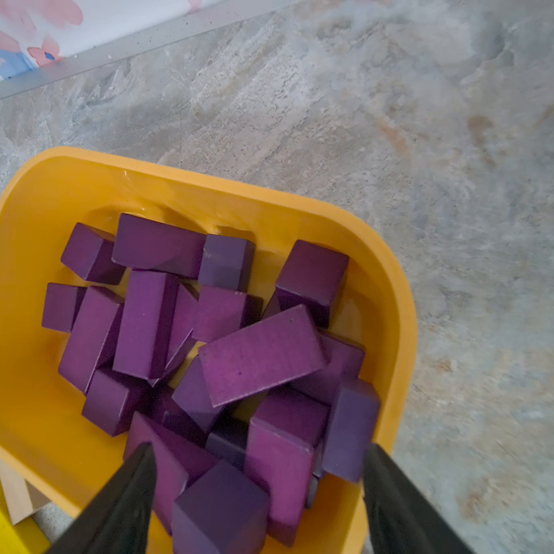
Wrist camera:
- Between the purple bar at pixel (97, 324) and the yellow storage bin at pixel (22, 406), which sits closer to the tool tip?
- the purple bar
- For alignment with the purple cube at pixel (91, 242), is a rightward move of the end effector required? (Y/N)
- N
- How far away along the pointing direction is the purple cube at pixel (91, 242) from the gripper fingertips (centimeters)?
- 12.3 centimeters
